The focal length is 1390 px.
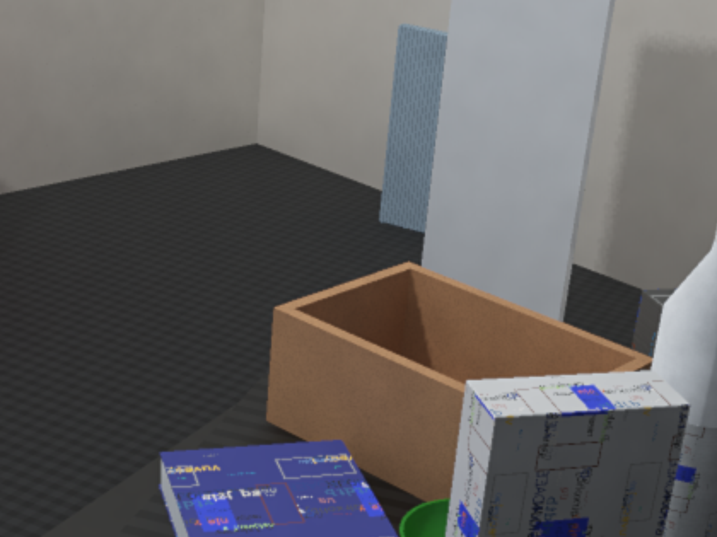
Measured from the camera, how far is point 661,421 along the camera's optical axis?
0.984m

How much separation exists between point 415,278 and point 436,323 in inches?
1.99

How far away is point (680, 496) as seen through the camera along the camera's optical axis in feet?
3.629

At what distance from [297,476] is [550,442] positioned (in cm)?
30.5

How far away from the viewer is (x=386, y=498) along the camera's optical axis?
4.065 feet

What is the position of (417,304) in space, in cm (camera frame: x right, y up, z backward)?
(6.1, -3.7, -144.6)

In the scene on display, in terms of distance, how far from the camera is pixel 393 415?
1.243 meters

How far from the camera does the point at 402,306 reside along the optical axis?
1.451m

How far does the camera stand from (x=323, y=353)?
1285 millimetres

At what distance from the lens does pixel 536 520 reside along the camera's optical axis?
98.5 cm

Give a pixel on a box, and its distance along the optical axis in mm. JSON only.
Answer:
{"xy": [557, 513], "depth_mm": 988}

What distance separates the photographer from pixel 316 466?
1.216m

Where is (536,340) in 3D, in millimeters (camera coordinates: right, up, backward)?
(174, -70, -1353)
